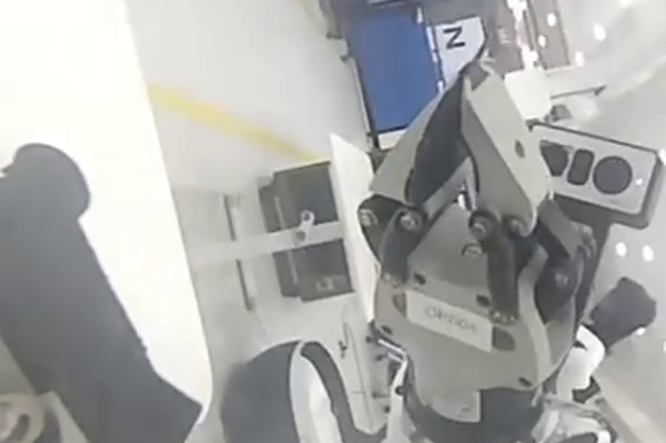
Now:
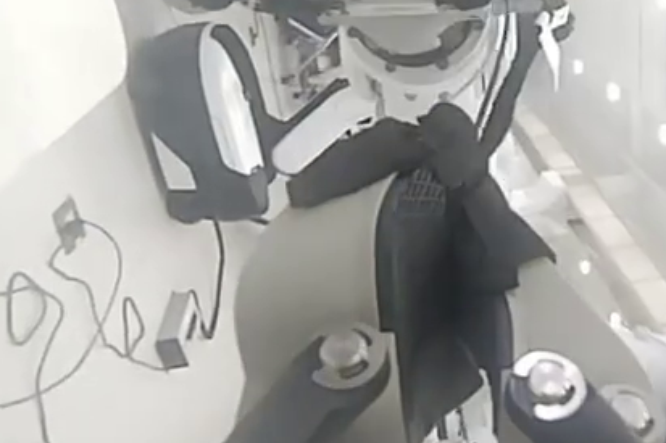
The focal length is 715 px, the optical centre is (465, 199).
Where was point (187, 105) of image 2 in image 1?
[277, 426]
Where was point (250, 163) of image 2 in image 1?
out of view
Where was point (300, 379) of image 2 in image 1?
moved
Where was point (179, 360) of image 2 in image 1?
out of view
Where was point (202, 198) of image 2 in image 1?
out of view
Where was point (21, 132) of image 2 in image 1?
out of view
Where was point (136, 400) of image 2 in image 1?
out of view
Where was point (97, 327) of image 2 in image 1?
out of view
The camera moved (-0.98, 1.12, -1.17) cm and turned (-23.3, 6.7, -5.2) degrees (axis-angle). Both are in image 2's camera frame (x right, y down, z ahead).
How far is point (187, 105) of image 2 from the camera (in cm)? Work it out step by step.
In image 1: (277, 426)
Lens distortion: small
With the camera's turn undone = (277, 426) rotated by (23.3, -6.7, 5.2) degrees = (186, 109)
Disparity in y = 109 − 105 = 4 px, too small to triangulate
Depth by eye ≈ 228.1 cm
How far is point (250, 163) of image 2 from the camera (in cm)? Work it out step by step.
In image 1: out of view, so can't triangulate
Depth by eye ≈ 250.0 cm
